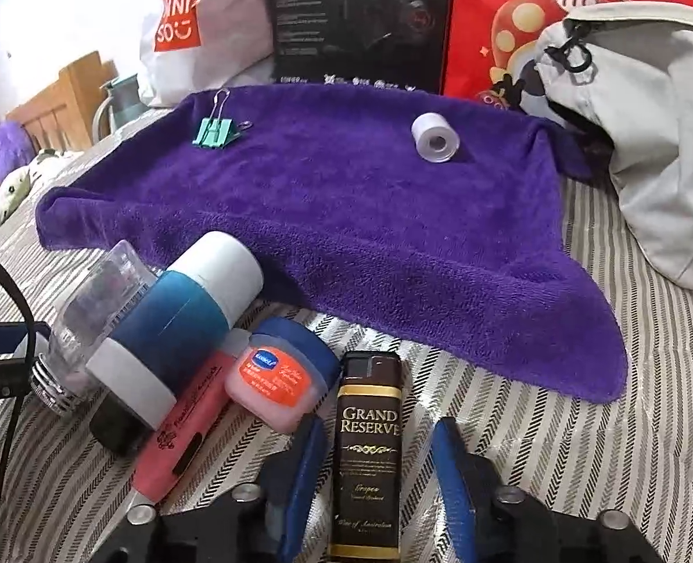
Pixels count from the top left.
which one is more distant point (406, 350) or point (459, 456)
point (406, 350)

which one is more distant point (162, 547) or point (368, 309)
point (368, 309)

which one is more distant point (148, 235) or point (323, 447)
point (148, 235)

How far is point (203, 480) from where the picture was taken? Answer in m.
0.108

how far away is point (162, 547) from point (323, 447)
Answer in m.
0.059

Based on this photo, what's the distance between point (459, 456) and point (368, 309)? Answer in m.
0.070

